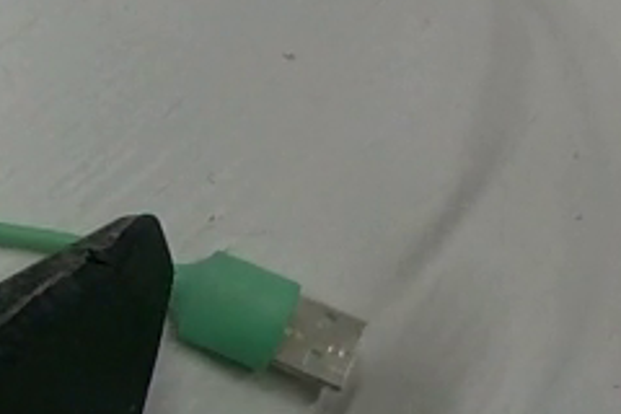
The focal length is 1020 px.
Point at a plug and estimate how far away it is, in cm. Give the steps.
Position in the image: (247, 314)
Opposite edges: (244, 367), (281, 275)
Size in the image = √((281 − 244)² + (367 − 275)²) = 99 px
Physical size ≈ 1.6 cm
Distance = focal length × physical size / size in the image = 1020 × 1.6 / 99 = 16.5 cm
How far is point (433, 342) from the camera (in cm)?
18.2
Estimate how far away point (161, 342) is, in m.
0.16
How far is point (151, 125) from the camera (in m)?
0.18
